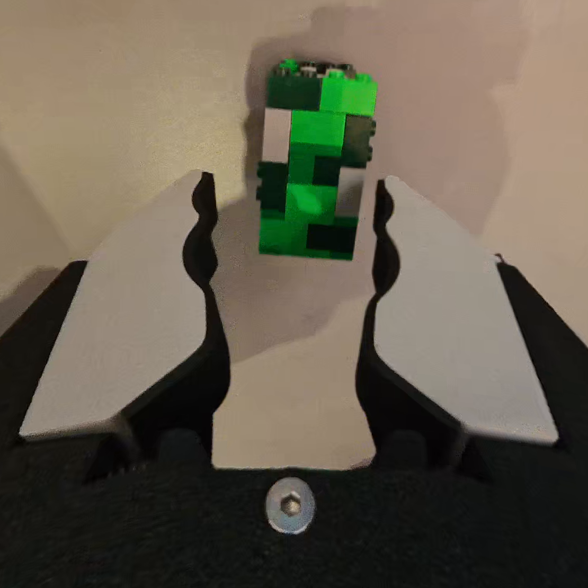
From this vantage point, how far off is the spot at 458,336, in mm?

78mm

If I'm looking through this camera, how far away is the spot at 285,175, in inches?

5.0in

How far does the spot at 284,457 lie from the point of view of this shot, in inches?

11.6in

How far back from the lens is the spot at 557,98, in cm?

16.9cm

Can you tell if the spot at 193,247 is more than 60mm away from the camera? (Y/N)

Y

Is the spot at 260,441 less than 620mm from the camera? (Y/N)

Y

